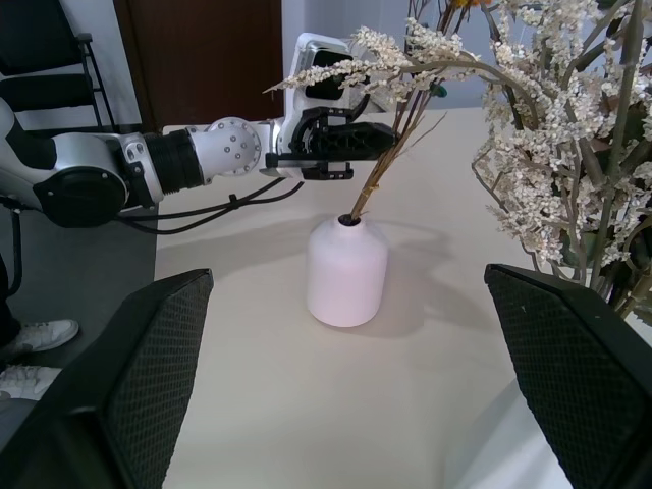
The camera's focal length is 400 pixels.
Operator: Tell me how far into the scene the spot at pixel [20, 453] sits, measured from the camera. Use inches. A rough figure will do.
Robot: approximately 2 inches
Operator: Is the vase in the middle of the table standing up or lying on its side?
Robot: The vase is standing upright on the table.
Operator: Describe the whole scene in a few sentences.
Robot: A pale vase holding dried stems stands on a light-coloured table, with a white and black robot arm reaching in from the left. More dried stems with small cream flowers fill the right side, and two dark gripper fingers frame the view at the bottom. In the background there are a dark chair, a brown door and a person's white shoes on a grey floor.
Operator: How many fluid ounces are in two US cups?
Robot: 16 US fluid ounces
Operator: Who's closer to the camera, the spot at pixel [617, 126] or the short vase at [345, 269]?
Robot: the spot at pixel [617, 126]
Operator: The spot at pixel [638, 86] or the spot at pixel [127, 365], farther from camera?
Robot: the spot at pixel [638, 86]
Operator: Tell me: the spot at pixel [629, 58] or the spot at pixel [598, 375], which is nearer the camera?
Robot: the spot at pixel [598, 375]
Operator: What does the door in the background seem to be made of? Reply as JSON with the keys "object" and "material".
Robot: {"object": "door", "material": "wood"}
